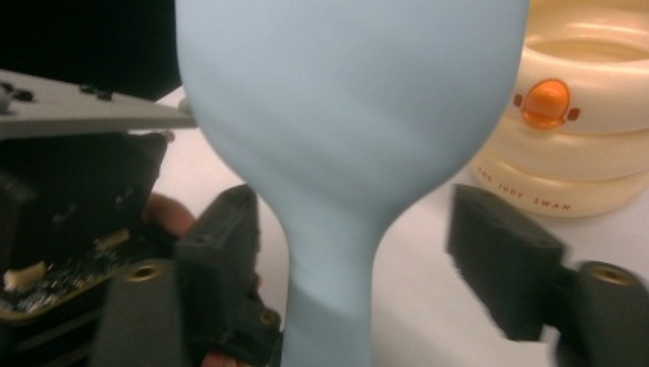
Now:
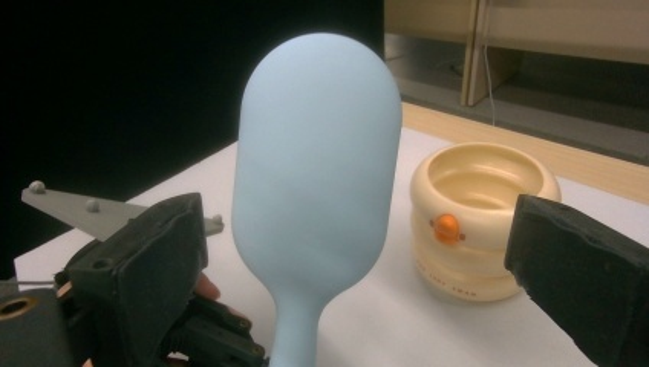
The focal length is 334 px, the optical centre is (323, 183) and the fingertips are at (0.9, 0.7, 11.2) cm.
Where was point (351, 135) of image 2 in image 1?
out of view
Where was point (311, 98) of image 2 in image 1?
out of view
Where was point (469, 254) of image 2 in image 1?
[573, 146]
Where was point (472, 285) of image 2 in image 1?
[567, 193]
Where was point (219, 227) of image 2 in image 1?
[188, 116]
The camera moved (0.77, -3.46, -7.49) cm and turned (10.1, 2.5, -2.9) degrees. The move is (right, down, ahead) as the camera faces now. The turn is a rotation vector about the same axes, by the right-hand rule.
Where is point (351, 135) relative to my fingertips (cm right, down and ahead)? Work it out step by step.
Same point in image 1: out of view, so can't triangulate
Estimated depth ~ 12.7 cm
Right of the camera = (x - centre x) * depth / focal length = (351 - 323) * 12.7 / 334 = 1.1 cm
Down from the camera = (y - centre y) * depth / focal length = (135 - 183) * 12.7 / 334 = -1.8 cm
Offset = (right, down, depth) - fingertips = (1.1, -1.8, 12.7) - (0.9, 0.7, 11.2) = (0.2, -2.5, 1.5) cm
Between the fingers? no
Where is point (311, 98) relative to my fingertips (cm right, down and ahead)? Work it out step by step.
Same point in image 1: out of view, so can't triangulate
Estimated depth ~ 12.5 cm
Right of the camera = (x - centre x) * depth / focal length = (311 - 323) * 12.5 / 334 = -0.4 cm
Down from the camera = (y - centre y) * depth / focal length = (98 - 183) * 12.5 / 334 = -3.2 cm
Offset = (right, down, depth) - fingertips = (-0.4, -3.2, 12.5) - (0.9, 0.7, 11.2) = (-1.3, -3.9, 1.3) cm
Between the fingers? no
